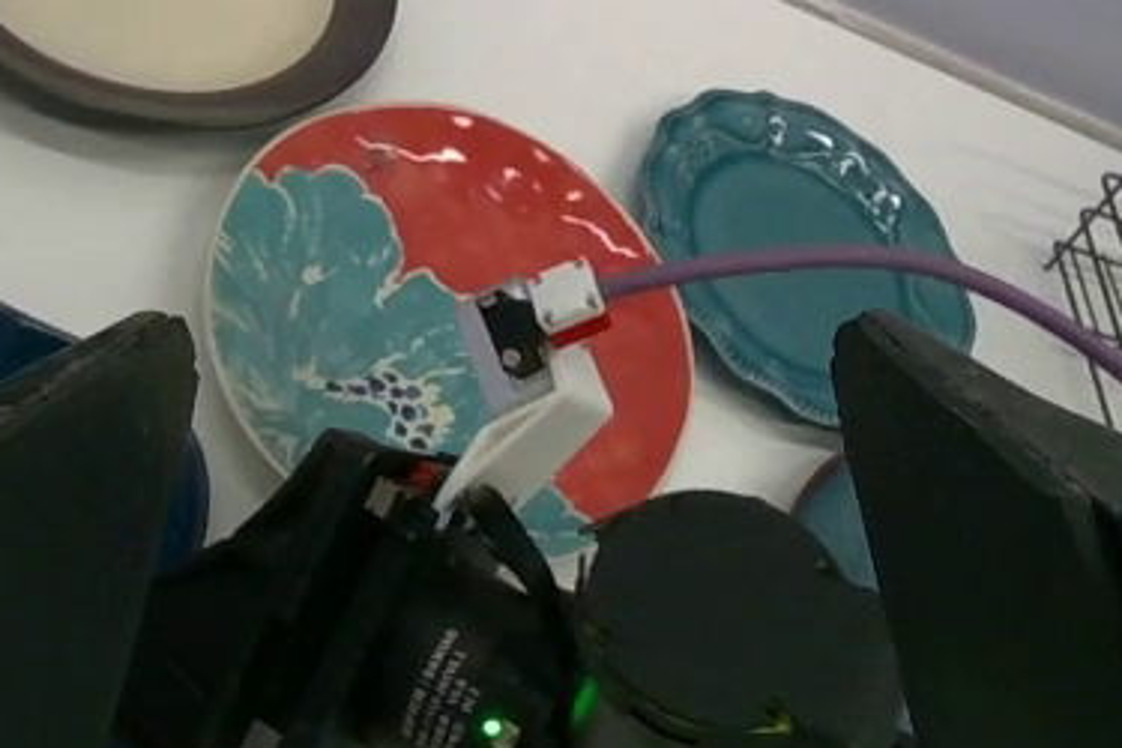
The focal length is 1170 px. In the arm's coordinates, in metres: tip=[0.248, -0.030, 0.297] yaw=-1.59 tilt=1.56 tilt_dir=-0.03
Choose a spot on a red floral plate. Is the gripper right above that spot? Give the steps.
Red floral plate: at (342, 279)
Where the gripper would land: (197, 717)
Gap right in the image ≈ 0.040 m
Gap up in the image ≈ 0.193 m
Image right, in the arm's axes = (cos(yaw), sin(yaw)) = (cos(-1.59), sin(-1.59)) = (-0.019, -1.000)
Image up, in the arm's axes = (-sin(yaw), cos(yaw)) = (1.000, -0.019)
Move = gap right * image right + gap up * image up = 0.040 * (-0.019, -1.000) + 0.193 * (1.000, -0.019) = (0.192, -0.044) m
Target = tip + move = (0.248, -0.030) + (0.192, -0.044) = (0.440, -0.074) m
Length of the move = sqrt(0.192^2 + (-0.044)^2) = 0.197 m
Lined up (within 0.02 m)? 0.197 >= 0.02, so no
